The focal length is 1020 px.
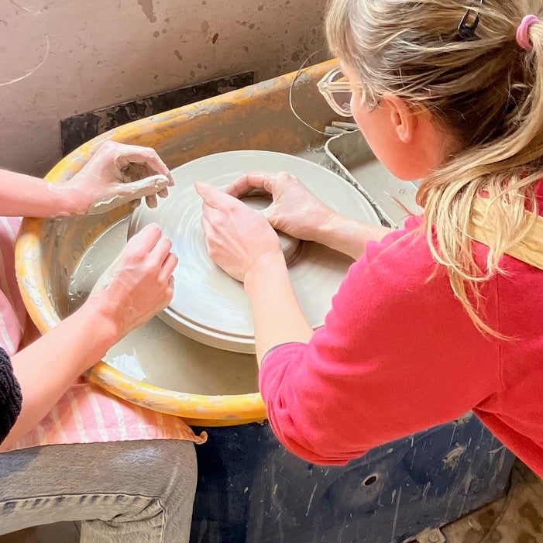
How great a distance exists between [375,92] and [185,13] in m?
0.99

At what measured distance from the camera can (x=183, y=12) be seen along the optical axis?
192 centimetres

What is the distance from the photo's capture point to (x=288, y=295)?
135 cm

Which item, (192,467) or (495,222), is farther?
(192,467)

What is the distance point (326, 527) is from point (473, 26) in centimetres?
97

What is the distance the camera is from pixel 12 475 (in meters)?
1.26

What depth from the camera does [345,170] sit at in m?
1.81

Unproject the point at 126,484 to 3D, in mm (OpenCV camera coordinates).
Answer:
(-186, 272, 1311)

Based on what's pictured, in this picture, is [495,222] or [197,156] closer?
[495,222]

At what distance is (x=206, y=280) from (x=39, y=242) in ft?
0.88

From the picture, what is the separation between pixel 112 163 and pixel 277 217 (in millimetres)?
291

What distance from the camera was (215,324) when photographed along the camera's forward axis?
4.88ft

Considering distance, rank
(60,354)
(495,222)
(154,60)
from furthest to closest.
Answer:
(154,60), (60,354), (495,222)

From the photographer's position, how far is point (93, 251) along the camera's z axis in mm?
1722

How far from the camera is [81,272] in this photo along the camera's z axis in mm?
1691

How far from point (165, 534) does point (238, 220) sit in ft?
1.50

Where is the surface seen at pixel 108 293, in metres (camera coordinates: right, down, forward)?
(-0.22, 0.03, 1.36)

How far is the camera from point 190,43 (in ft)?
6.55

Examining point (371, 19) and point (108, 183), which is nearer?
point (371, 19)

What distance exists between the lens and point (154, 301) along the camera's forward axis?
1386 millimetres

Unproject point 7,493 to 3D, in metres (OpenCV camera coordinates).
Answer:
(-0.33, 0.28, 1.26)

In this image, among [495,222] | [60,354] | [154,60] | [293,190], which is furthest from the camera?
[154,60]

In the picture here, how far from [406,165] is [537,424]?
30 cm
